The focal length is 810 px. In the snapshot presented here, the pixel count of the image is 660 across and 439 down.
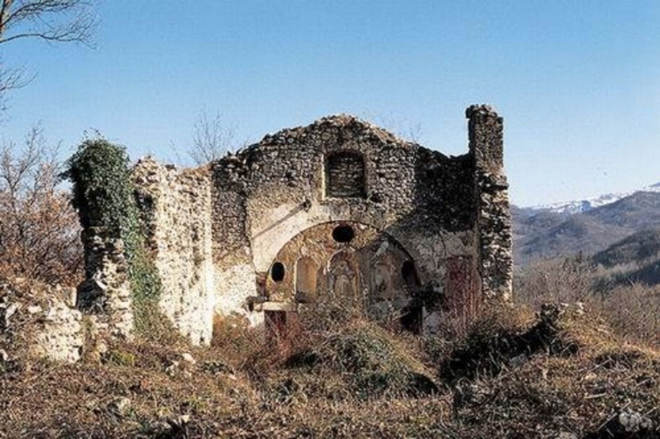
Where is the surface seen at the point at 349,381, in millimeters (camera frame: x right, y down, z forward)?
(340, 2766, 13852)

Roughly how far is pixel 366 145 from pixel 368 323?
18.8 feet

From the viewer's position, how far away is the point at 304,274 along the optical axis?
66.9ft

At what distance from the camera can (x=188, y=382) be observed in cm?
1250

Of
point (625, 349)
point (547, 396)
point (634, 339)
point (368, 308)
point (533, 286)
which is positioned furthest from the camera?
point (533, 286)

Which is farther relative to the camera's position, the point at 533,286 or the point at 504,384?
the point at 533,286

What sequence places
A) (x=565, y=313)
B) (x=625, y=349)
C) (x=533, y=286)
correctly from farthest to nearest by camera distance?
(x=533, y=286) → (x=565, y=313) → (x=625, y=349)

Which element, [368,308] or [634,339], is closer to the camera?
[634,339]

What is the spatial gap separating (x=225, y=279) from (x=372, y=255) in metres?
3.72

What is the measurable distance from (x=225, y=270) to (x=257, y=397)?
840cm

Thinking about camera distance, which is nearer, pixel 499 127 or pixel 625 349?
pixel 625 349

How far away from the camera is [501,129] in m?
19.6

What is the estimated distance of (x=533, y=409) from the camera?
8336 mm

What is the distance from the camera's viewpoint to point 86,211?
563 inches

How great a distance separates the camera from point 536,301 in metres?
41.6

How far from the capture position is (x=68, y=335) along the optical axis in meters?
12.1

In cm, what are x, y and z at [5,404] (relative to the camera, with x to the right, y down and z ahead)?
(-385, 220, 966)

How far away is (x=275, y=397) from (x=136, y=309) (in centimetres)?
385

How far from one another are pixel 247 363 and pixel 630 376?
335 inches

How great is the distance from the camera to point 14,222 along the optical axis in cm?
2434

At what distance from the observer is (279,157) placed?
804 inches

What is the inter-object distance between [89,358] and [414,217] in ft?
32.9

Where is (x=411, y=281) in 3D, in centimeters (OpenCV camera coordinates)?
(203, 154, 2030)
